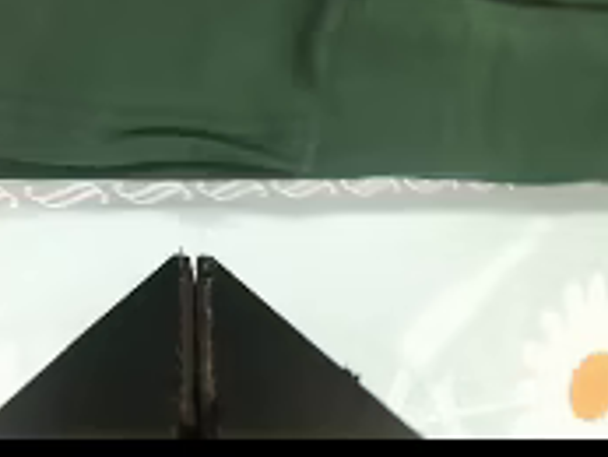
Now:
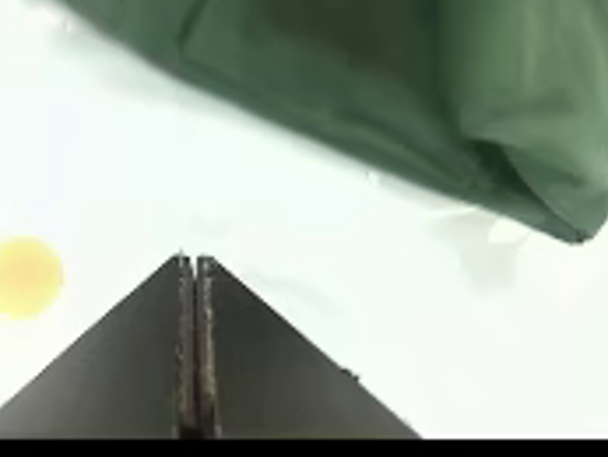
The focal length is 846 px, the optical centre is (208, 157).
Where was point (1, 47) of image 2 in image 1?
[18, 231]
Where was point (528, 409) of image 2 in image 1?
out of view
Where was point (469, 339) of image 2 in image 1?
out of view
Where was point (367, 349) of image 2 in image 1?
out of view
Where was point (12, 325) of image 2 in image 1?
out of view
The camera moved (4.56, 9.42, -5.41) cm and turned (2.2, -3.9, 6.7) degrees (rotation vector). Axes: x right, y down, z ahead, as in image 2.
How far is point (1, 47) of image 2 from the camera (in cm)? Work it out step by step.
Match in image 1: (18, 231)
Lens distortion: small
Without the rotation = (18, 231) rotated by (-2.2, 3.9, -6.7) degrees = (89, 281)
Parallax in y = 281 − 47 = 234 px
Pixels from centre = 281 − 157 = 124 px
Depth = (focal length × move down − pixels from centre × move ahead) ÷ parallax = (846 × 9.42 − 124 × (-5.41)) ÷ 234 = (7969.32 − (-670.84)) ÷ 234 = 8640.16 ÷ 234 = 36.9 cm
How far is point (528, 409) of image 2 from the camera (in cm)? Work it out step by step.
Match in image 1: out of view, so can't triangulate
Depth ≈ 47.5 cm
